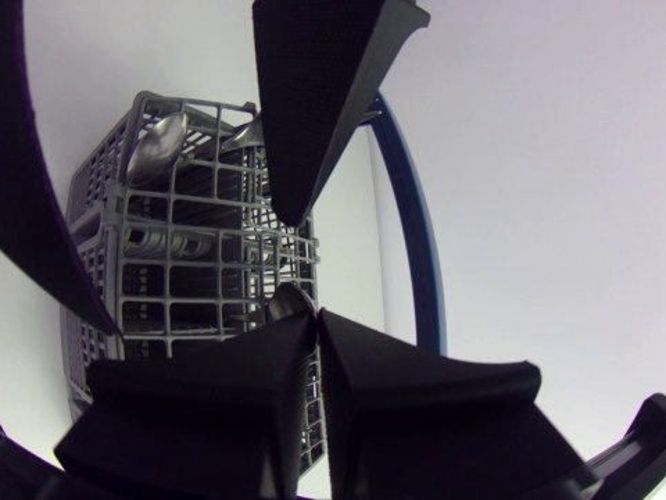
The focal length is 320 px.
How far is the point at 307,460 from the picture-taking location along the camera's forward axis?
0.607 ft

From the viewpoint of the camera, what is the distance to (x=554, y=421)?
479 mm

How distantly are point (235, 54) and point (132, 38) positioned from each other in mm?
160

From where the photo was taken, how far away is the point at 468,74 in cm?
66.0

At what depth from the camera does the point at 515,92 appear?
0.599 metres

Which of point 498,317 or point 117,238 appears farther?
point 498,317

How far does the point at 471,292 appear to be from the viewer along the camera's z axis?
0.621 meters

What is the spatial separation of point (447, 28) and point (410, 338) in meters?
0.836

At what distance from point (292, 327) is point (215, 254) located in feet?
0.312

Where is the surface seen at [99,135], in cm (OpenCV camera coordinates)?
(-18.5, -8.9, 18.7)

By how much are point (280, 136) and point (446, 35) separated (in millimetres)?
891

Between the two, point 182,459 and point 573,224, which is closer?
point 182,459

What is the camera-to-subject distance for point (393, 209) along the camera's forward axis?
72.5 cm

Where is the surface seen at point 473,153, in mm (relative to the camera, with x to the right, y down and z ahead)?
(323, -215, 645)

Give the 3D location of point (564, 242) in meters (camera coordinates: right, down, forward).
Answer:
(0.484, -0.009, 0.531)

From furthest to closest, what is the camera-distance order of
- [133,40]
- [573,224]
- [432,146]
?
[432,146] > [573,224] > [133,40]

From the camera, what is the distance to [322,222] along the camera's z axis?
493 mm

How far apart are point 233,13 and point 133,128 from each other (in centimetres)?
36.0

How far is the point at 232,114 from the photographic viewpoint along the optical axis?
0.334m

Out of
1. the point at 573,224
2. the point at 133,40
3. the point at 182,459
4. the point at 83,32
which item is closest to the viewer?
the point at 182,459

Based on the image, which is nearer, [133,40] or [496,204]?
[133,40]

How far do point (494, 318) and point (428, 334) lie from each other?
1.867 feet

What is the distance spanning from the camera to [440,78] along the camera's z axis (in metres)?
0.696
